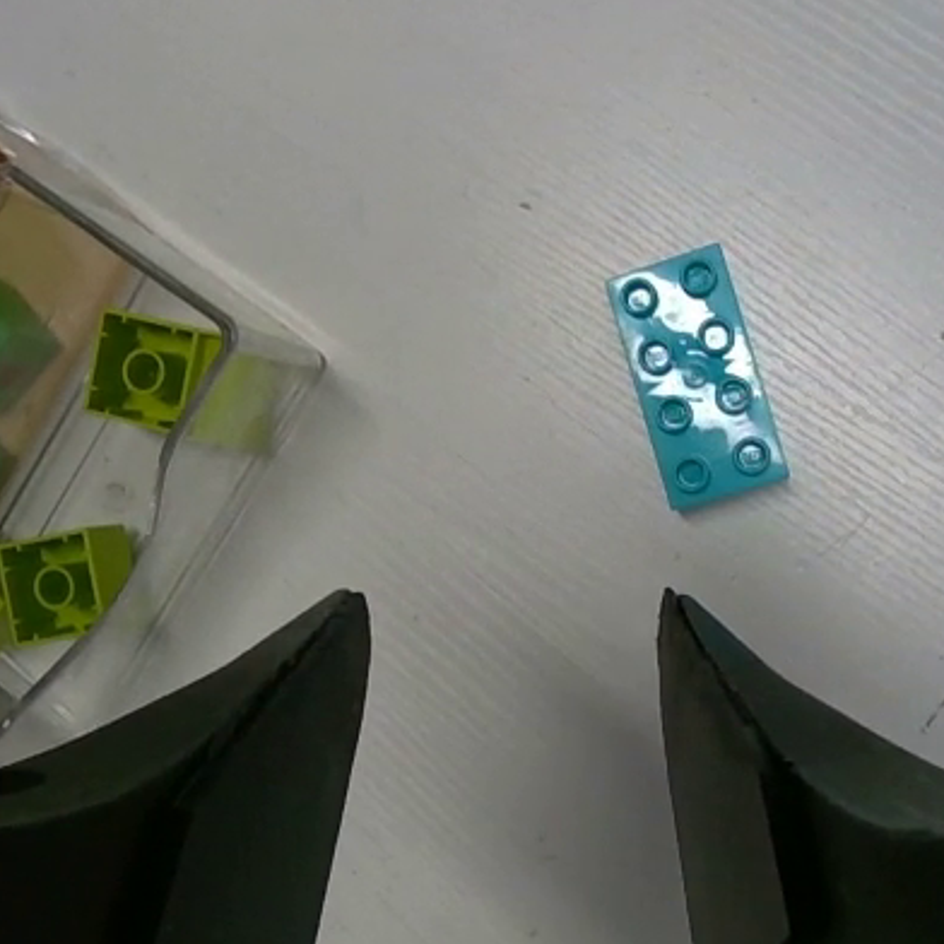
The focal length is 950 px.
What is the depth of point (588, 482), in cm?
27.0
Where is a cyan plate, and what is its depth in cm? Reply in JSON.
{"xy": [692, 364], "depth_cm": 24.3}
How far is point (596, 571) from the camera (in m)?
0.270
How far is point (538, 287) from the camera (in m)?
0.274
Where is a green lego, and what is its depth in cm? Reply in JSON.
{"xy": [61, 581], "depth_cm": 28.8}
